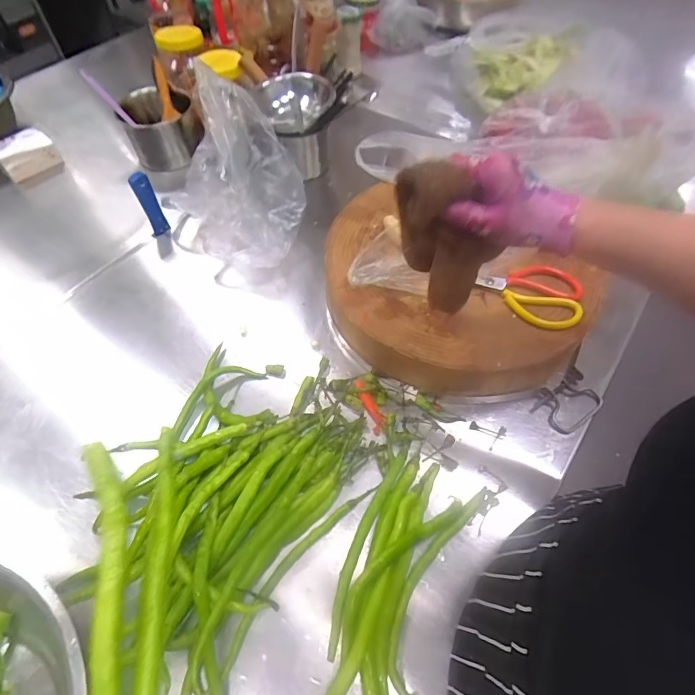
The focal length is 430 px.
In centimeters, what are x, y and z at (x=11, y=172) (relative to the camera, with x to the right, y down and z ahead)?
(-70.3, -36.6, 90.6)

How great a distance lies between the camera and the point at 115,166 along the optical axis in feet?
3.28

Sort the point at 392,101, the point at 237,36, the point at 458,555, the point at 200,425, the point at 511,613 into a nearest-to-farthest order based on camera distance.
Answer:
the point at 511,613
the point at 458,555
the point at 200,425
the point at 237,36
the point at 392,101

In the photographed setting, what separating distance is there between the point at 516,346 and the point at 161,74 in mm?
901

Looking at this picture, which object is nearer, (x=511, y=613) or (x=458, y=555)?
(x=511, y=613)

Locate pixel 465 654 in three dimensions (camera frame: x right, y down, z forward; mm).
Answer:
(109, 283, 398)

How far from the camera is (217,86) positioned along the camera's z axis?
28.48 inches

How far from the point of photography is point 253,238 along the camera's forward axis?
0.73 meters

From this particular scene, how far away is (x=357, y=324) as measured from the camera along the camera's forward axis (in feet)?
1.99

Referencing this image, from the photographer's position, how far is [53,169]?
0.94m

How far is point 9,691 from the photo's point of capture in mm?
443

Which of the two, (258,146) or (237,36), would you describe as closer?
(258,146)

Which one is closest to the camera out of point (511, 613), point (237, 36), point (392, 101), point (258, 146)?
point (511, 613)

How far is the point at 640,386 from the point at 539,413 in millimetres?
208

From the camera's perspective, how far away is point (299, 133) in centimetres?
82.1

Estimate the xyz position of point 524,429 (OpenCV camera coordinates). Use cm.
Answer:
(26.1, 12.1, 63.9)

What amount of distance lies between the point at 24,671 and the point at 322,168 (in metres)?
0.90

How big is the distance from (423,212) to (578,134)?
62.7 centimetres

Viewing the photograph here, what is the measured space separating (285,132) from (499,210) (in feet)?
1.94

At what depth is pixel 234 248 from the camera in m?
0.73

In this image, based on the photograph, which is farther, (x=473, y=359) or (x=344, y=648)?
(x=473, y=359)

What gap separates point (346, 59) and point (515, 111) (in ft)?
1.70

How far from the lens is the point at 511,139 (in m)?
0.77
